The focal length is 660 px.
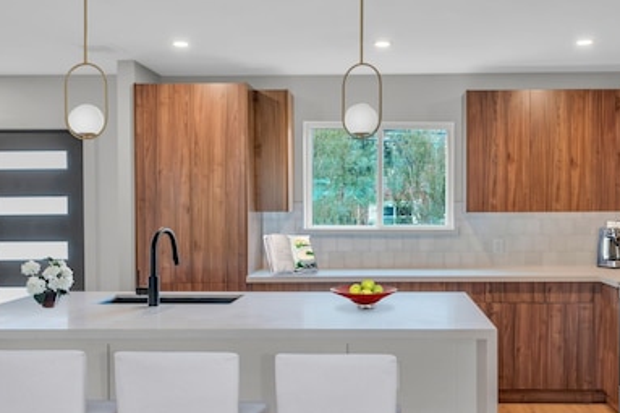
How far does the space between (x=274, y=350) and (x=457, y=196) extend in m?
2.76

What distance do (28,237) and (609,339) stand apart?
14.5 ft

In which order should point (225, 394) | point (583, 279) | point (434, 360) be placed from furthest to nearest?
1. point (583, 279)
2. point (434, 360)
3. point (225, 394)

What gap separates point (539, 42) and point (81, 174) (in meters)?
3.59

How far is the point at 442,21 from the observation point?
3.64 meters

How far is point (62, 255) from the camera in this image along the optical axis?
17.8 ft

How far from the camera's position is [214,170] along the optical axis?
477 centimetres

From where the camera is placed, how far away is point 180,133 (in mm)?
4811

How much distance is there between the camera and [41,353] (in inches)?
95.1

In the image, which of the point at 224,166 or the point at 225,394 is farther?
the point at 224,166

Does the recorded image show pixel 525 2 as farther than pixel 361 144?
No

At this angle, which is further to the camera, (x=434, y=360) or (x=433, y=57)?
(x=433, y=57)

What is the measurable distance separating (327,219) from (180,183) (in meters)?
1.22

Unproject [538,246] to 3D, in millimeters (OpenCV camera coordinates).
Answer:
(1818, 323, 5099)

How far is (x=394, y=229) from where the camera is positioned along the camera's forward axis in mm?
5218

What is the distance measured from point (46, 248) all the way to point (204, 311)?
2.93 m

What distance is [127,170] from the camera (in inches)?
190

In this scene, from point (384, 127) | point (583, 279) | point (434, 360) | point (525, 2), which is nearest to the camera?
point (434, 360)

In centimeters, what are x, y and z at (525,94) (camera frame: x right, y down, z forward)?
(160, -83, 476)

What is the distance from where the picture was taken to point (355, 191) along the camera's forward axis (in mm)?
5328

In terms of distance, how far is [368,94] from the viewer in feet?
17.1

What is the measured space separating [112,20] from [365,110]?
63.2 inches

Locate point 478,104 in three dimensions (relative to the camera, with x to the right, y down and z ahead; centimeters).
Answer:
(125, -76, 481)
